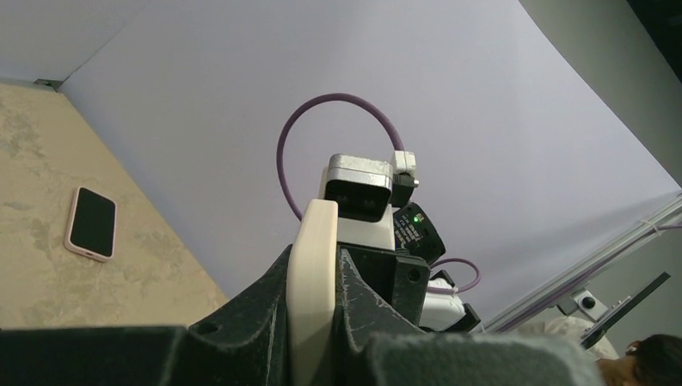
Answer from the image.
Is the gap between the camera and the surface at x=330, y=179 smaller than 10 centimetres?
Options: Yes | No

No

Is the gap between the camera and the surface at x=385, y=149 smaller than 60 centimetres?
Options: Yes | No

No

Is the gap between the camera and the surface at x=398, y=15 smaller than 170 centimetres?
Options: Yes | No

Yes

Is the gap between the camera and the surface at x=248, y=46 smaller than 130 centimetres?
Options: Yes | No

Yes

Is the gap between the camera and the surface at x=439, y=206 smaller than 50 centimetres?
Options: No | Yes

No

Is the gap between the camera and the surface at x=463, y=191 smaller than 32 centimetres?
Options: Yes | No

No

